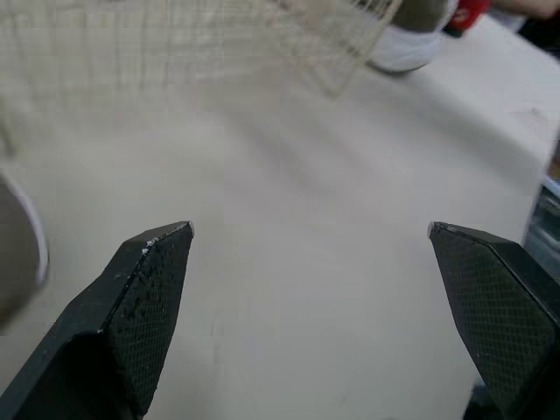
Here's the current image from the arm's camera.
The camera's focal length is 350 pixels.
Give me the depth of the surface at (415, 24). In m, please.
About 0.340 m from the camera.

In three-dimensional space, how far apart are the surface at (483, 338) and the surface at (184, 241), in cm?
It's about 7.5 cm.

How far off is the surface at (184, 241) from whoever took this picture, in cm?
About 9.2 cm from the camera.

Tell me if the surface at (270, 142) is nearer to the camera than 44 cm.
yes

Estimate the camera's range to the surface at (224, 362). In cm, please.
14.1 cm.

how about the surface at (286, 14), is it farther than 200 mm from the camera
yes

